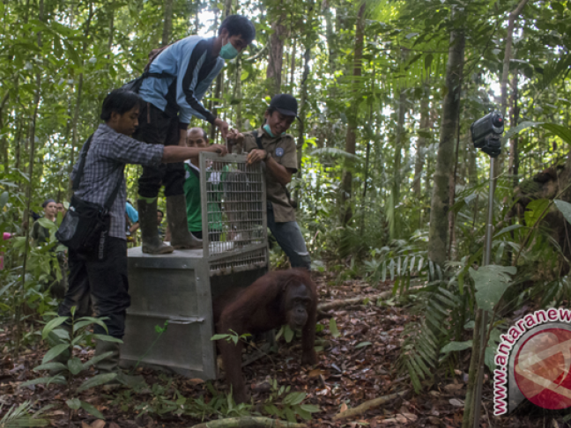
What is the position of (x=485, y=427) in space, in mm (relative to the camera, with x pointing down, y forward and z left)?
(1200, 2558, -1121)

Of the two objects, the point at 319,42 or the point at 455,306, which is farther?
the point at 319,42

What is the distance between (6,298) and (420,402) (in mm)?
4096

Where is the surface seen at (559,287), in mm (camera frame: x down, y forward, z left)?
(455, 2807, -1692)

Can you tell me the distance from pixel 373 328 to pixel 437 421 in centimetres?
171

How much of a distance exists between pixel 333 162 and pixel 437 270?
594 cm

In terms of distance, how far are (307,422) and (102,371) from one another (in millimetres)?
1451

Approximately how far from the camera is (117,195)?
11.1ft

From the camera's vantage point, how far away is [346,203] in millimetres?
7845

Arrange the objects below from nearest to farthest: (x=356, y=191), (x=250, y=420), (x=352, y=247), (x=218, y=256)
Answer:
(x=250, y=420)
(x=218, y=256)
(x=352, y=247)
(x=356, y=191)

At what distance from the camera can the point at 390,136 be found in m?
8.99

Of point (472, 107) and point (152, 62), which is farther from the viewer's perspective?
point (472, 107)

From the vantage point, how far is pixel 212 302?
12.6ft

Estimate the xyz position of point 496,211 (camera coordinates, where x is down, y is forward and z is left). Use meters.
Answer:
(-0.02, 4.20, -1.95)

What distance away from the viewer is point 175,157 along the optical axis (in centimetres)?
328

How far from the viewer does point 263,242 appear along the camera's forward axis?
4.11m

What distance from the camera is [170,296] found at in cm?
353

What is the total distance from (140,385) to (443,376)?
2132 mm

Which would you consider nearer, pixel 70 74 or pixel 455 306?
pixel 455 306

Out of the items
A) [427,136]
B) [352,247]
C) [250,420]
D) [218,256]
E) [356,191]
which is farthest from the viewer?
[356,191]

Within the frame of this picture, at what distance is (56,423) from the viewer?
2738 mm

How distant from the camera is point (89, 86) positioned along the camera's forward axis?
16.5 feet

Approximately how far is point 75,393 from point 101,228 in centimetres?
107
